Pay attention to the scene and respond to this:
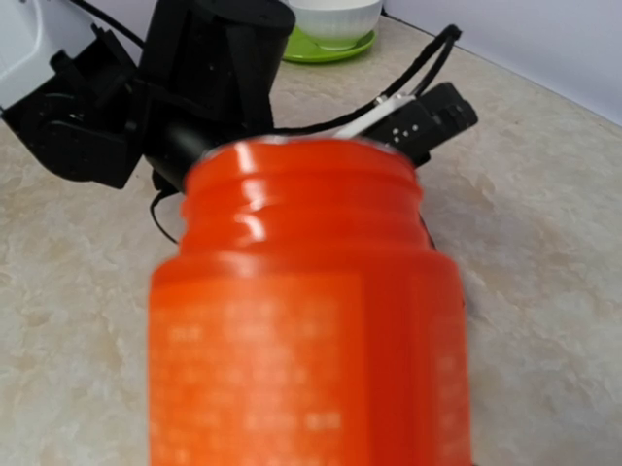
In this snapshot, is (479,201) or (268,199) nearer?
(268,199)

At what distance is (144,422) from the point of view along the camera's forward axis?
264mm

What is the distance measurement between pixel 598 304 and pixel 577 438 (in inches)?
4.08

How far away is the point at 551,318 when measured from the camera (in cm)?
29.8

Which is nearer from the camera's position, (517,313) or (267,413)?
(267,413)

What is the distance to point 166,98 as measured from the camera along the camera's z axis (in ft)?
0.84

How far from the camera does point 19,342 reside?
1.018ft

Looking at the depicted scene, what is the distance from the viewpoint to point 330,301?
0.06 m

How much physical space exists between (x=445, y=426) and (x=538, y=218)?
1.135 ft

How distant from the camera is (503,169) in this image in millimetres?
421

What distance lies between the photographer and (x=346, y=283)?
61 mm

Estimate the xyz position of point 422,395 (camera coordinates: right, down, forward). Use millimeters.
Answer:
(16, 22, 64)

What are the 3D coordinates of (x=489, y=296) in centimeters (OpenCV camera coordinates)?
(12.1, 4.2, 31.6)

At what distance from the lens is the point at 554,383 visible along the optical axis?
0.864ft

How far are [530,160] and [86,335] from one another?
39.5 cm

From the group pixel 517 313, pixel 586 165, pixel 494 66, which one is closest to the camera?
pixel 517 313

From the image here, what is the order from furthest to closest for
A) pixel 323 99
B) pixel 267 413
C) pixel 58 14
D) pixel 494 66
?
pixel 494 66
pixel 323 99
pixel 58 14
pixel 267 413

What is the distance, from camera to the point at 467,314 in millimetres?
307

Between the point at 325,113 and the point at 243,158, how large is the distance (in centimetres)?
45.9

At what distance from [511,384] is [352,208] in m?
0.24

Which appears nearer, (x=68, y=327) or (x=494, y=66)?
(x=68, y=327)

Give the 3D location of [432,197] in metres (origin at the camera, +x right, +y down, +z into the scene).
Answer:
(0.103, -0.029, 0.396)

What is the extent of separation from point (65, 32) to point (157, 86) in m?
0.06
